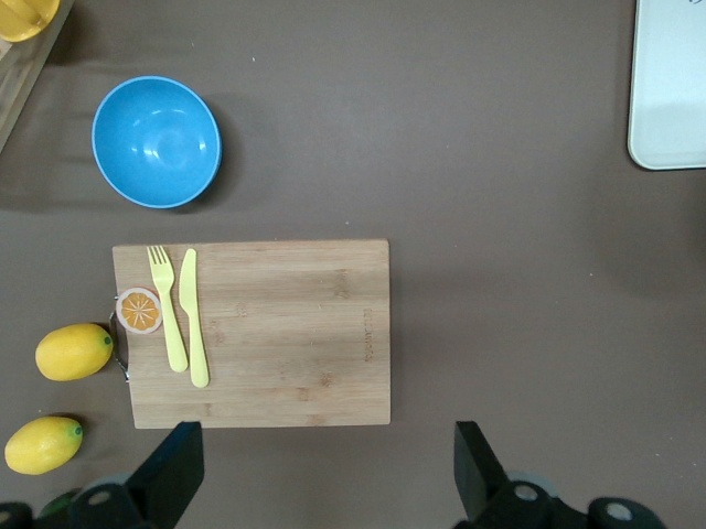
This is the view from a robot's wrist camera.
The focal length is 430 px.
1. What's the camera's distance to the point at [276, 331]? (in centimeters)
about 52.4 cm
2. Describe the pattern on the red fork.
The fork isn't red; it is plain pale yellow.
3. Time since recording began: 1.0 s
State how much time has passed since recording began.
1.0 s has passed since recording began.
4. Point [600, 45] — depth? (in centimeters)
about 48.2 cm
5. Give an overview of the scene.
A gray tabletop is seen from above, with black gripper fingers along the bottom edge. Various kitchen items are spread out on it, including a blue bowl, a rectangular board holding a pale yellow fork and knife, and a citrus slice. Two yellow lemons sit on the left, and parts of a light-colored tray and a yellow item show at the top corners.
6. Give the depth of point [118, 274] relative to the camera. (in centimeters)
about 51.2 cm
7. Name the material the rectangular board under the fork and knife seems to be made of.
Wood or bamboo
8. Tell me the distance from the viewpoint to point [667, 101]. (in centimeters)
about 48.9 cm
